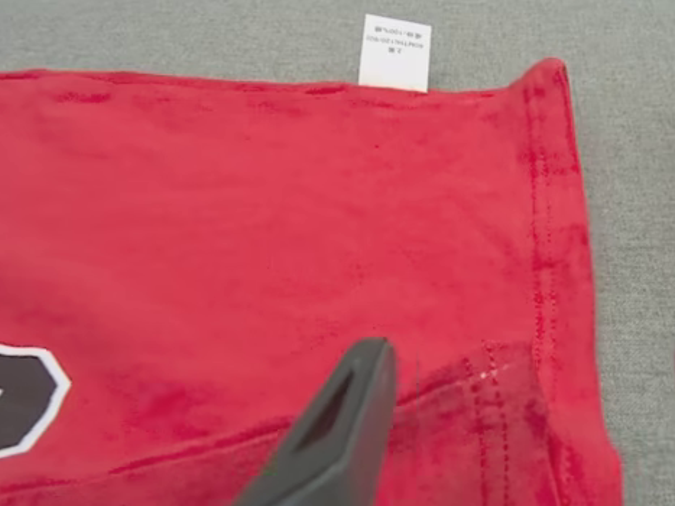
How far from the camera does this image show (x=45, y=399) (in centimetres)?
20.4

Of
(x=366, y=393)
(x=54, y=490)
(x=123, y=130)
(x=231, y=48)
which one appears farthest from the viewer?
(x=231, y=48)

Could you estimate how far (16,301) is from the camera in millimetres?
231

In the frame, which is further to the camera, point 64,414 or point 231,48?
point 231,48

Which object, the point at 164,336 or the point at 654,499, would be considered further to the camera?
the point at 164,336

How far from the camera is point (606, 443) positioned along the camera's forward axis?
15.8 cm

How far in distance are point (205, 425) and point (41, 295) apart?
0.248 ft

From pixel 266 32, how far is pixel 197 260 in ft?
0.510

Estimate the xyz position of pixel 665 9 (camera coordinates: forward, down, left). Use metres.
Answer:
(0.345, -0.127, -0.166)

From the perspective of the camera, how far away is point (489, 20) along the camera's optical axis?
343 mm

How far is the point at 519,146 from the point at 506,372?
13.2cm

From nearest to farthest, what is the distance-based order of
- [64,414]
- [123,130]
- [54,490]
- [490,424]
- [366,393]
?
1. [366,393]
2. [490,424]
3. [54,490]
4. [64,414]
5. [123,130]

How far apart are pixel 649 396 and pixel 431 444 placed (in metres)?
0.074

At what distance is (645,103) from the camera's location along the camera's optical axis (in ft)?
0.909

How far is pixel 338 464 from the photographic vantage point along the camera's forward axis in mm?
84

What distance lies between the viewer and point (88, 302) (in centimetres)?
22.7

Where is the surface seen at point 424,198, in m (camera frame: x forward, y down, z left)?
(0.241, -0.018, -0.029)

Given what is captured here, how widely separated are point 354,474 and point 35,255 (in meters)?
0.186

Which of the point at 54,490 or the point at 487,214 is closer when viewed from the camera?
the point at 54,490

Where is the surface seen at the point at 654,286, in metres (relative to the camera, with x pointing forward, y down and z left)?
(0.204, 0.010, -0.096)

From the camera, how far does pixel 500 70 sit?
0.999 feet

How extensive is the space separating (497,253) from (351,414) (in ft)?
0.444

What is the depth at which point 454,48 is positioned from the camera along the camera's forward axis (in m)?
0.323
